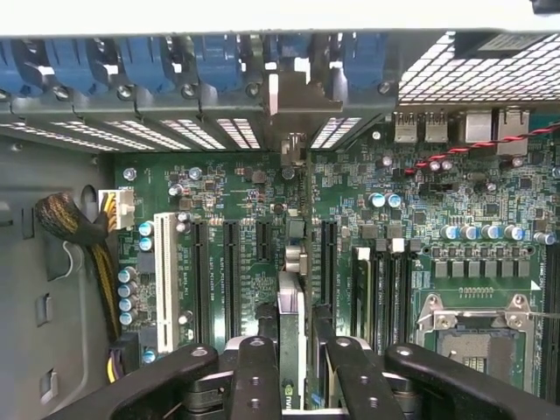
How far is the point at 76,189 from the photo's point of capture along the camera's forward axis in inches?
7.52

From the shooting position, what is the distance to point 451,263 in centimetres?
21.5

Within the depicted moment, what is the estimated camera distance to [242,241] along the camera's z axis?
0.22 m

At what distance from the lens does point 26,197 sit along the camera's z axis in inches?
6.04

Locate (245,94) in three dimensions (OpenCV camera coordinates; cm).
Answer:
(-1.1, -3.8, 10.8)

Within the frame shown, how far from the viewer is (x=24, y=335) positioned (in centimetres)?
15.3

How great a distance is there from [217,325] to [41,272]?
105mm

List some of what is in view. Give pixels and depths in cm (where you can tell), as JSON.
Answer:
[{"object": "green motherboard", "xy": [420, 201], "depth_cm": 21.7}, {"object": "gpu", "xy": [291, 337]}]

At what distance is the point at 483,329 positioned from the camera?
0.722 feet

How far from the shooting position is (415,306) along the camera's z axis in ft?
0.72

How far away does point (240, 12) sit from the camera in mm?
66

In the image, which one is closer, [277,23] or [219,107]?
[277,23]

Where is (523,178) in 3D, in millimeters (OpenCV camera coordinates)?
(155, -22, 216)

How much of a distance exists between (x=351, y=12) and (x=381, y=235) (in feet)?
0.56

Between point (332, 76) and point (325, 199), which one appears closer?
point (332, 76)

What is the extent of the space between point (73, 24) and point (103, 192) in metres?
0.15

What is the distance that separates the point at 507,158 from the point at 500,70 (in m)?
0.10

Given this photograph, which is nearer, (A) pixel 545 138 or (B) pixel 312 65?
(B) pixel 312 65
